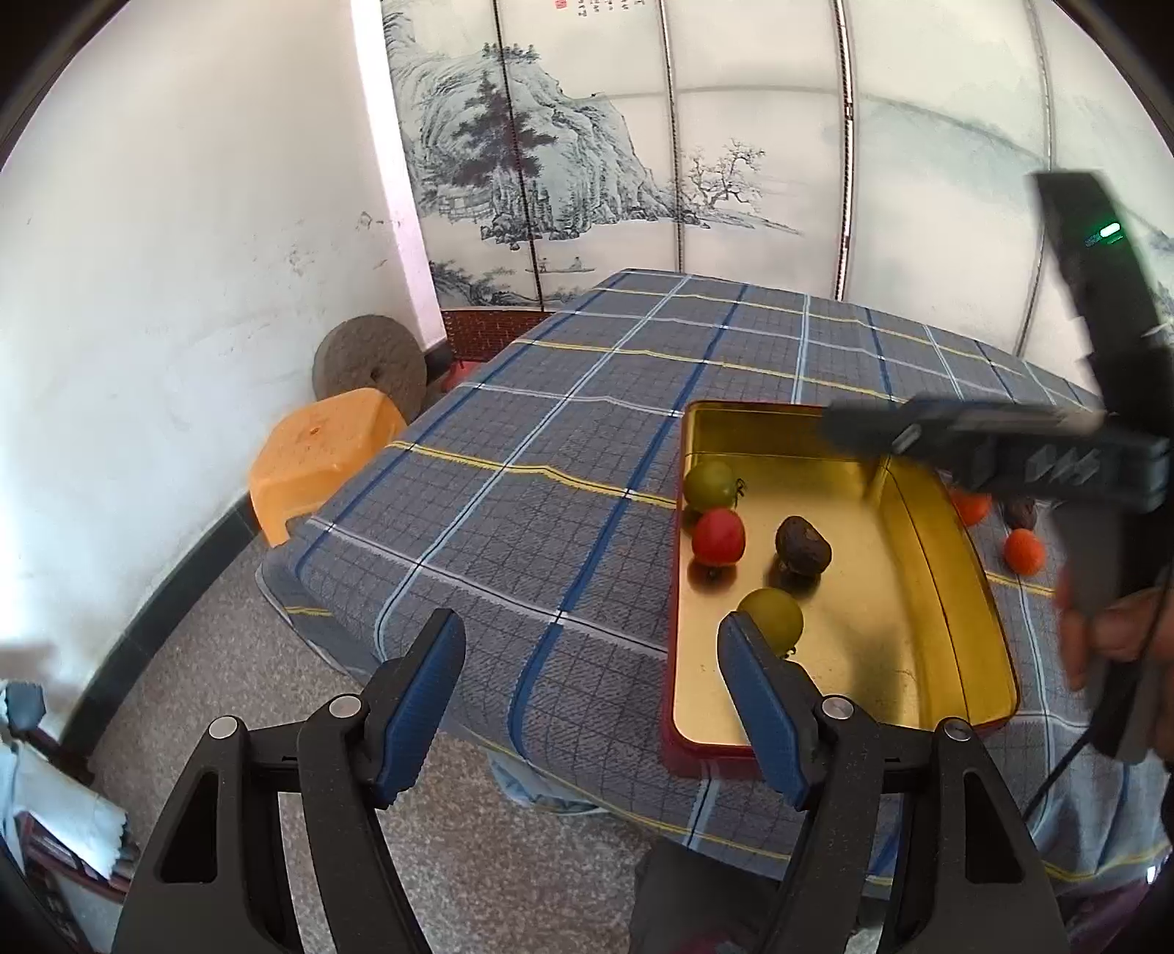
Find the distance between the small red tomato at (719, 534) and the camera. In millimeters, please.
approx. 244 millimeters
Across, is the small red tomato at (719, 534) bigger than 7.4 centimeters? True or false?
false
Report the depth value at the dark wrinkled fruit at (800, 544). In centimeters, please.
approx. 23.1 centimeters
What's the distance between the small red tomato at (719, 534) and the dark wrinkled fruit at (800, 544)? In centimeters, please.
approx. 4.7 centimeters
